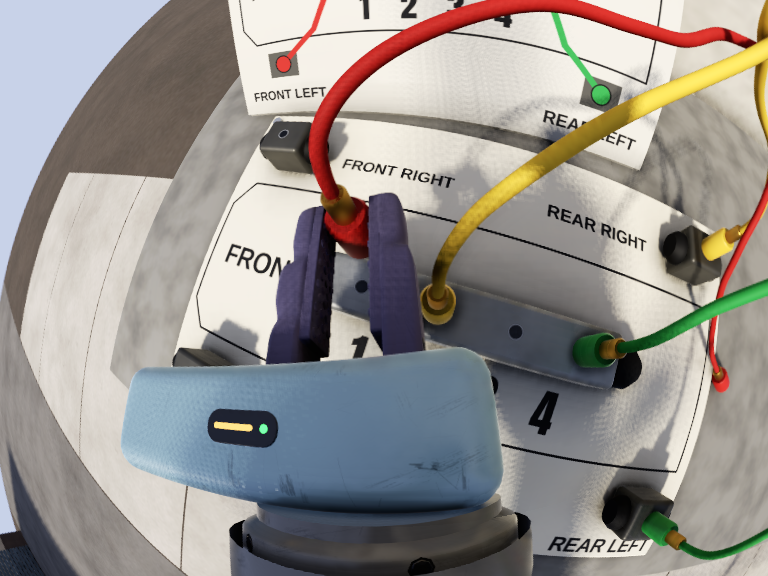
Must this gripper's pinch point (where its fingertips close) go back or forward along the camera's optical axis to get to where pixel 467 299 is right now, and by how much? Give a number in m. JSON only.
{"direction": "forward", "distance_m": 0.044}

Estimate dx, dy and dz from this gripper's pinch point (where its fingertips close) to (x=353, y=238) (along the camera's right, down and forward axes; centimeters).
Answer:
(-0.6, 1.2, -0.9)

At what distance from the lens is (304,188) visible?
9.29 inches

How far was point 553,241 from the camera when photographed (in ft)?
0.627

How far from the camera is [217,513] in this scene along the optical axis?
1.004m

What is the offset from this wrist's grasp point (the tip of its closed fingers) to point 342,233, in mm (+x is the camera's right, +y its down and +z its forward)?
(-9, 11, -11)

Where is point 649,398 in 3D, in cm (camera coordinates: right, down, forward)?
(19.4, 8.1, 15.2)

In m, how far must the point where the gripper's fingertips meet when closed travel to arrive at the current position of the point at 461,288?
0.072

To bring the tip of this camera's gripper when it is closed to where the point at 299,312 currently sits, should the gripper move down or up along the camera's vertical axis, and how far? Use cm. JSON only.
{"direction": "down", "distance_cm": 3.7}

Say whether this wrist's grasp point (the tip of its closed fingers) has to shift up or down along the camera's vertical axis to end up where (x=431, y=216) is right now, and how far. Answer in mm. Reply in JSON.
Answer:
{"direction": "up", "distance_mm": 21}

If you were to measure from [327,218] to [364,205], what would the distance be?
0.046ft

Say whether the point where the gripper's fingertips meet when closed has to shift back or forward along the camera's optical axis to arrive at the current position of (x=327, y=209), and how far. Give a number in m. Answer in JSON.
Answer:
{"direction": "back", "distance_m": 0.022}

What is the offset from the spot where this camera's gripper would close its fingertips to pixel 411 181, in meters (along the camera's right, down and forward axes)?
(0.026, -0.051, 0.105)

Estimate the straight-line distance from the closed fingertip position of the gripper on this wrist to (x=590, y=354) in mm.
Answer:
121

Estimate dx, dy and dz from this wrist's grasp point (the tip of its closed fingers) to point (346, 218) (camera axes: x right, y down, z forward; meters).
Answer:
(-0.008, 0.006, -0.015)

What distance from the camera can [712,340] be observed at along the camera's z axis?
124mm

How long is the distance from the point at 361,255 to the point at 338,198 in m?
0.035

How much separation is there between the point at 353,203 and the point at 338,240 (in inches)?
0.64

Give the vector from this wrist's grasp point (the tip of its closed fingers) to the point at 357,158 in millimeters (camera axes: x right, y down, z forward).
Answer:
(-17, -76, 118)

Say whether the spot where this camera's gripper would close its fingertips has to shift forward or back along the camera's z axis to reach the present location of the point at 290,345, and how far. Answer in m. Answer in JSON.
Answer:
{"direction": "back", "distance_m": 0.036}
